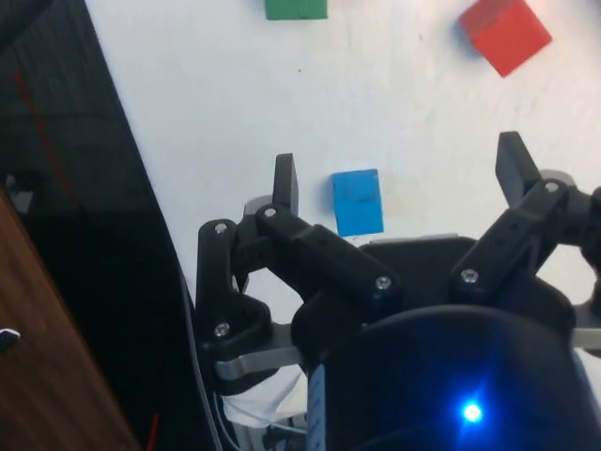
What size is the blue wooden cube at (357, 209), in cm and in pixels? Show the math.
Physical span ≈ 6.8 cm
Opposite edges: (354, 171), (360, 235)
Span in the image = √((360 - 354)² + (235 - 171)²) = 64 px
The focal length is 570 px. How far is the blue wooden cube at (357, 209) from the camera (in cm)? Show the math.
Depth = focal length × physical span / span in the image = 570 × 6.8 / 64 = 60.6 cm
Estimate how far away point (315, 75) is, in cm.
54.0
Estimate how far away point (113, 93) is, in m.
1.431
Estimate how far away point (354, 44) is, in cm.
51.9
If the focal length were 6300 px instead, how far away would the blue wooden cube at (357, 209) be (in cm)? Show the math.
Depth = focal length × physical span / span in the image = 6300 × 6.8 / 64 = 669.4 cm
